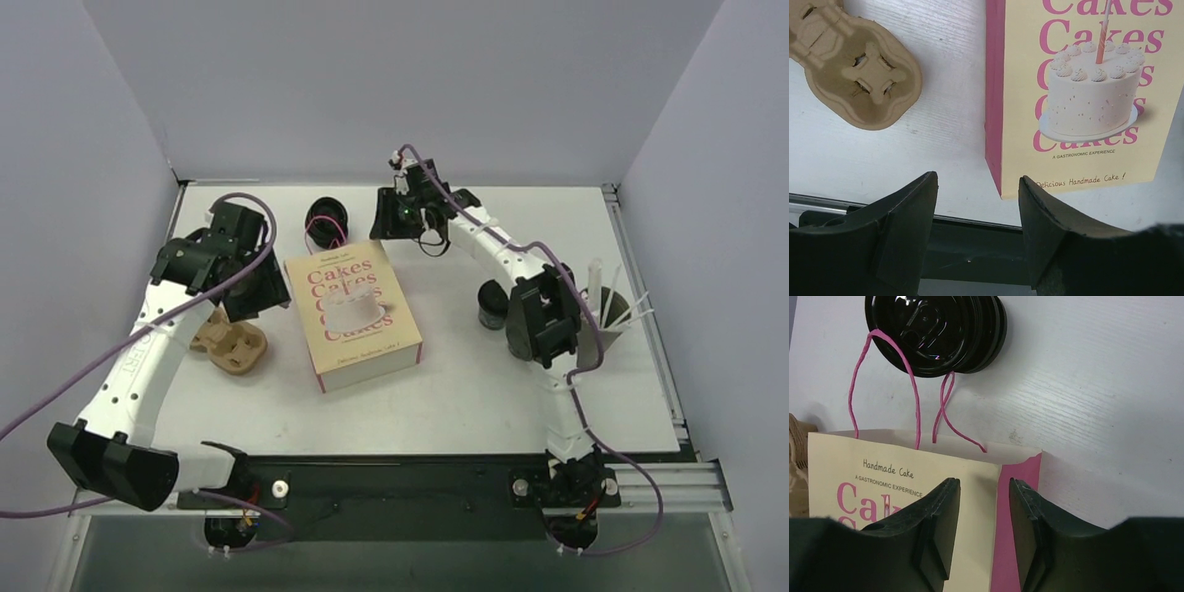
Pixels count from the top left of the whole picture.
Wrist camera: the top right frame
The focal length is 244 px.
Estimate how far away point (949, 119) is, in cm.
35.2
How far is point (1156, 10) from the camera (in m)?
0.233
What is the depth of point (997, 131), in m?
0.272
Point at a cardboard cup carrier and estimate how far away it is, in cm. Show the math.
Pixel: (850, 61)
Edge pixels: (811, 91), (878, 25)
Apparent size = √((878 − 811)² + (91 − 25)²) = 94 px
Real size ≈ 10.0 cm
Distance from the camera = focal length × real size ÷ apparent size = 244 × 10.0 ÷ 94 = 26.0 cm
